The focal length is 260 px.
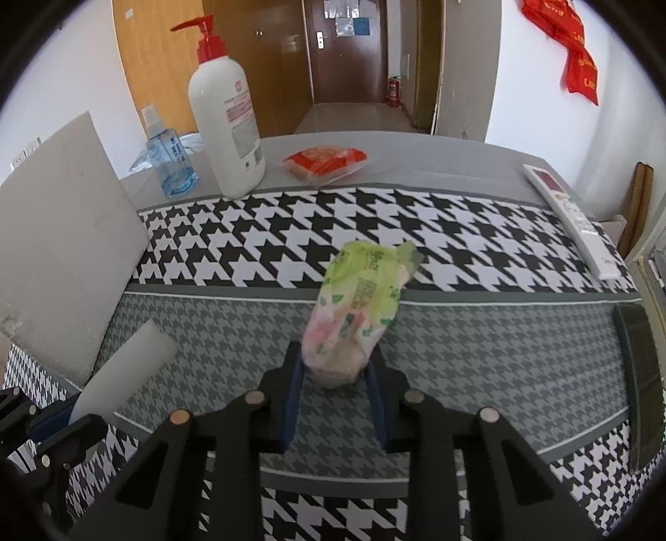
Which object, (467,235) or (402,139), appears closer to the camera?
(467,235)

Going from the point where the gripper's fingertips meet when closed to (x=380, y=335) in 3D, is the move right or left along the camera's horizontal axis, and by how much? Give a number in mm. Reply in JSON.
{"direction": "right", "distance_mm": 19}

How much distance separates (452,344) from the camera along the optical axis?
0.13m

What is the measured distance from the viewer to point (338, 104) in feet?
9.22

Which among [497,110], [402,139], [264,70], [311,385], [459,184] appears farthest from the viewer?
[264,70]

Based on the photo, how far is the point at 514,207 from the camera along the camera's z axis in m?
0.21

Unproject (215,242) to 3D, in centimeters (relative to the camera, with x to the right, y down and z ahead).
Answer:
(-10.1, -3.5, 20.1)

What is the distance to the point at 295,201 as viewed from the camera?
0.734ft

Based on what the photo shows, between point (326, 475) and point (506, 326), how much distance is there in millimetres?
137

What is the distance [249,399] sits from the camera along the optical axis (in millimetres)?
75

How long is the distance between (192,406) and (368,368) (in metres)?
0.11

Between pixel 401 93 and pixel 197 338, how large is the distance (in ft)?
11.38

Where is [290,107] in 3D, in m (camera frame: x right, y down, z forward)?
(-0.404, -1.657, 1.974)

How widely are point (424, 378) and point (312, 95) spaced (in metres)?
3.73

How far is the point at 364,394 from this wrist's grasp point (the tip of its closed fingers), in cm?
2.6

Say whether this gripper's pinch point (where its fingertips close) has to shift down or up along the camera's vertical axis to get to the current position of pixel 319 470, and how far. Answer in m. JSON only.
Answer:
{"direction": "down", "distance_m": 0.054}

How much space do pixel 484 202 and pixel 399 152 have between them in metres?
0.12

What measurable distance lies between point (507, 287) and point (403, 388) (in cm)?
12.7

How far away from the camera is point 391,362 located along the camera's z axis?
0.430 ft

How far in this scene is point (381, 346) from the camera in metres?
0.14

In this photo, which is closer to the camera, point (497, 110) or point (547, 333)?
point (547, 333)

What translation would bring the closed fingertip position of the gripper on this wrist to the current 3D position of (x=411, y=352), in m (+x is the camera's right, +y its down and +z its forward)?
(0.042, 0.002, 0.004)

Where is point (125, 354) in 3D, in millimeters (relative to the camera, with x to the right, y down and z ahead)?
(-94, 32, 83)

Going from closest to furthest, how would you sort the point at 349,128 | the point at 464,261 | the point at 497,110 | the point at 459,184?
1. the point at 464,261
2. the point at 459,184
3. the point at 497,110
4. the point at 349,128

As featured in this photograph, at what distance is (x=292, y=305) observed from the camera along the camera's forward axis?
6.23 inches

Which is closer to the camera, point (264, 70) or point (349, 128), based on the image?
point (264, 70)

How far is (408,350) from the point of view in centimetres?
13.4
